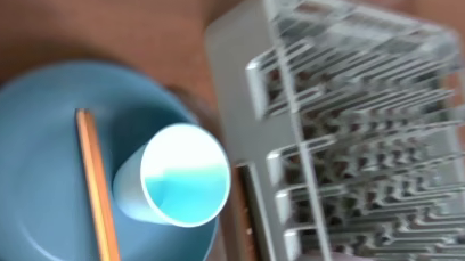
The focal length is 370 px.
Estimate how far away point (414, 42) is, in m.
0.609
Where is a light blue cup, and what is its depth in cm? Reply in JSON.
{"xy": [173, 178], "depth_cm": 32.8}
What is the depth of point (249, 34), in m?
0.377
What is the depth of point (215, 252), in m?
0.385
